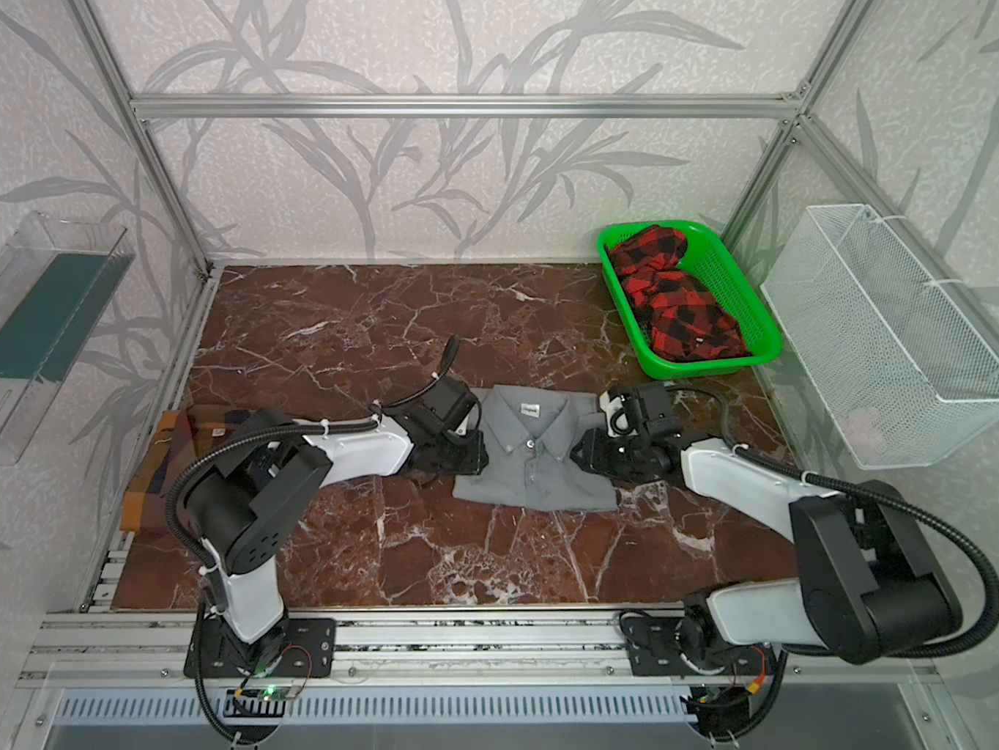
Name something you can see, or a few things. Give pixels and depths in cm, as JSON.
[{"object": "green plastic basket", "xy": [706, 259], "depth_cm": 118.2}, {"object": "red black plaid shirt", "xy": [681, 320], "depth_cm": 106.7}, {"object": "aluminium cage frame", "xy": [146, 108], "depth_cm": 96.2}]
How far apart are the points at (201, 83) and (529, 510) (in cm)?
92.9
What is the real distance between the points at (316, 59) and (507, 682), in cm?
100.8
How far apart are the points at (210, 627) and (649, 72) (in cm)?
113.1
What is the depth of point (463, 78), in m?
0.960
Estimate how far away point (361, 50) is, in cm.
91.9
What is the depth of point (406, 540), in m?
0.859
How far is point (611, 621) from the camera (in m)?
0.788
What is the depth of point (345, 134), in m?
1.040
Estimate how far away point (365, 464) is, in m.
0.609
